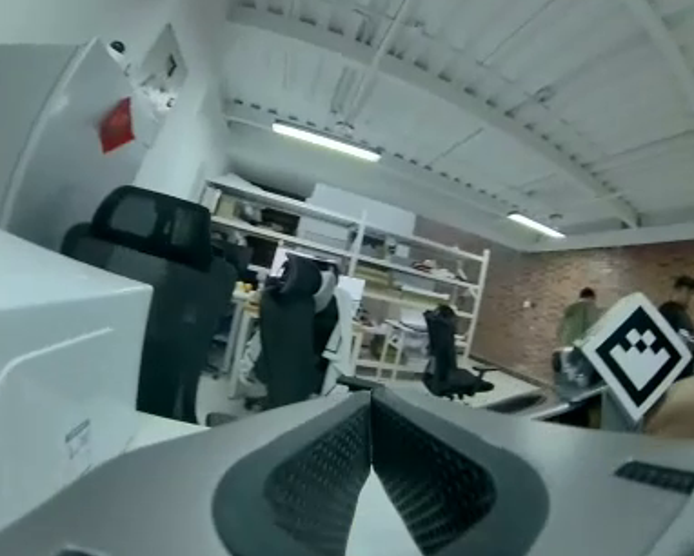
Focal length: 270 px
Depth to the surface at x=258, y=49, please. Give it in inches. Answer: That's 96.9 inches.
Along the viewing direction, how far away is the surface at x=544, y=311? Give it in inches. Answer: 211.8 inches.
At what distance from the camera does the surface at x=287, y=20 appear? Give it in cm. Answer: 193.7 centimetres.
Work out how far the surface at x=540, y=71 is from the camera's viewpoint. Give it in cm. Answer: Close to 175.2 centimetres.
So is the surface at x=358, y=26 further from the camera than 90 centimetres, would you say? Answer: Yes
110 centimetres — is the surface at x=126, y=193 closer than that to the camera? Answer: Yes
